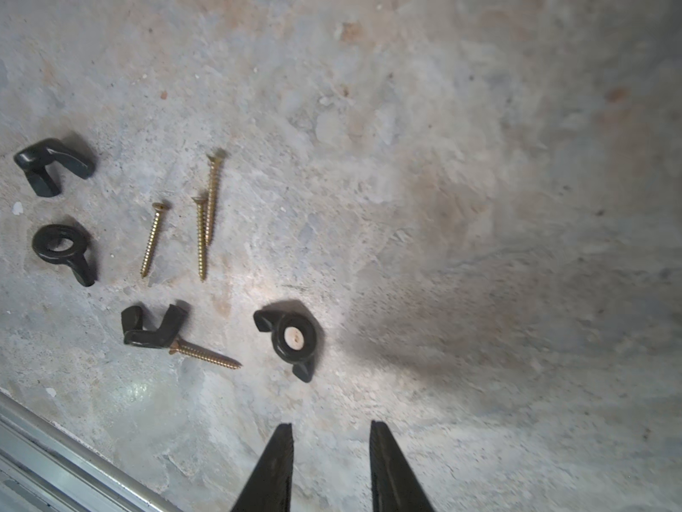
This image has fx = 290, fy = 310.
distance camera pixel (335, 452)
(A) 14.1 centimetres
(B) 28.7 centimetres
(A)
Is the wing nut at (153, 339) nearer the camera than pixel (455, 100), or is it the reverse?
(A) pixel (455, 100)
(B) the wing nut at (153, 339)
(A)
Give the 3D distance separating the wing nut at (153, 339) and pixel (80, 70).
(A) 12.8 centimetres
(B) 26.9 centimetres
(A)
